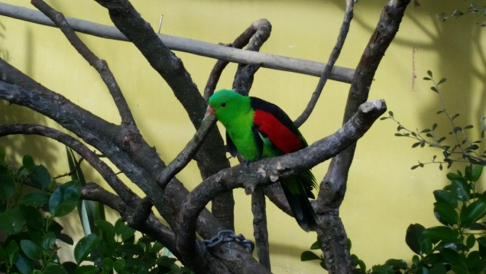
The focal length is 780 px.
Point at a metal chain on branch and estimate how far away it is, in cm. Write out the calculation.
Pixel: (229, 238)
Opposite edges: (204, 239), (254, 243)
Span in pixels = sqrt((254 - 204)^2 + (243 - 239)^2) = 50 px
Actual span ≈ 9.0 cm
Depth = focal length * actual span / span in pixels = 780 * 9.0 / 50 = 140.4 cm
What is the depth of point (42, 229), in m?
1.457
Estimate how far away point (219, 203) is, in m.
1.607
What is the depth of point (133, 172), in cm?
135.2
